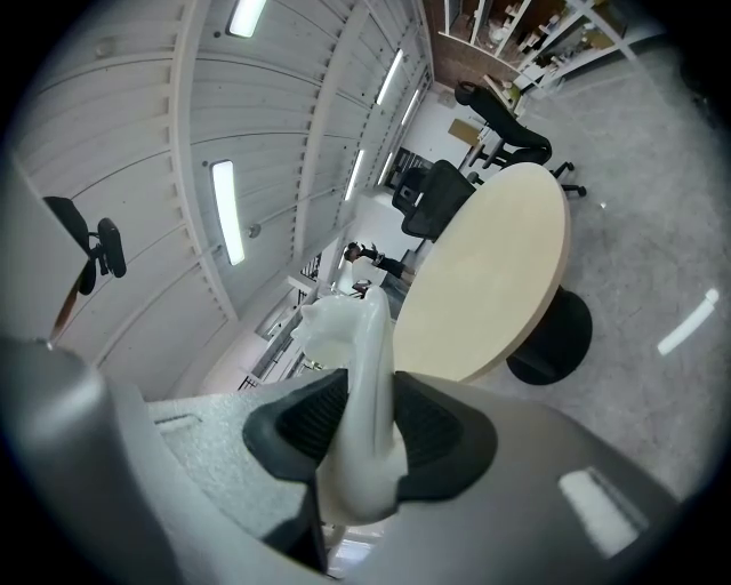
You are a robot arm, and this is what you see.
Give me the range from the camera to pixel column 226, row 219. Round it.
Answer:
Somewhere near 3 feet.
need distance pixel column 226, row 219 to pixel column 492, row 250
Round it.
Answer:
~5 feet
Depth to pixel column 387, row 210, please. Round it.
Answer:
Close to 13 feet.
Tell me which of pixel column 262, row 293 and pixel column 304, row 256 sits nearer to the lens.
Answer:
Pixel column 262, row 293.
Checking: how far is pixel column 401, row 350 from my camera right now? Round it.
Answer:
Roughly 2 feet from the viewpoint.
